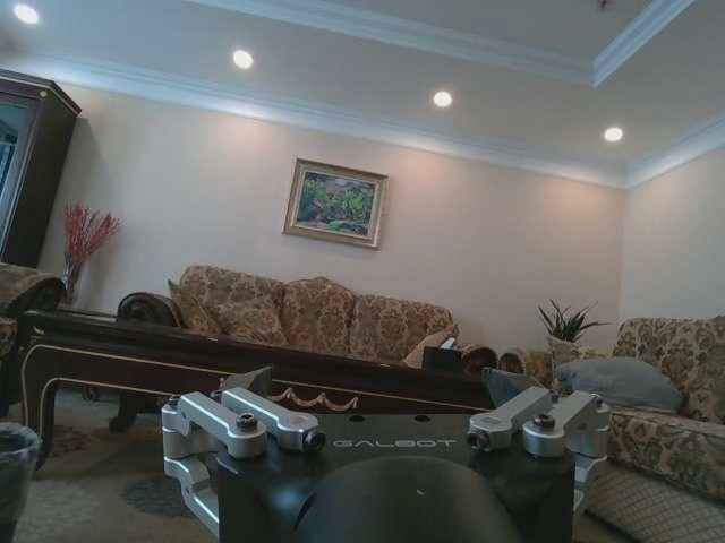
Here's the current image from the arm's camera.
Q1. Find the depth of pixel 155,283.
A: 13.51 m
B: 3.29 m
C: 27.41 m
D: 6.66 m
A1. B

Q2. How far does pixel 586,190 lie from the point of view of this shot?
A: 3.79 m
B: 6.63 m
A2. A

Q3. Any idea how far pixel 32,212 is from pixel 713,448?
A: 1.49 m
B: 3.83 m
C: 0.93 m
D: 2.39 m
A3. B

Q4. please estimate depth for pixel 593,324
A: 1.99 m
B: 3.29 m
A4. B

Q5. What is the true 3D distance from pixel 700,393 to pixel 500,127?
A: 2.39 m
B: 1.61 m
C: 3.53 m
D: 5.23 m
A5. A

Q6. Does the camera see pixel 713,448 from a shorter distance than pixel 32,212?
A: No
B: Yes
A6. B

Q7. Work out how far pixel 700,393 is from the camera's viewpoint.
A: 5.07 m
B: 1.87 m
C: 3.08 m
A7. B

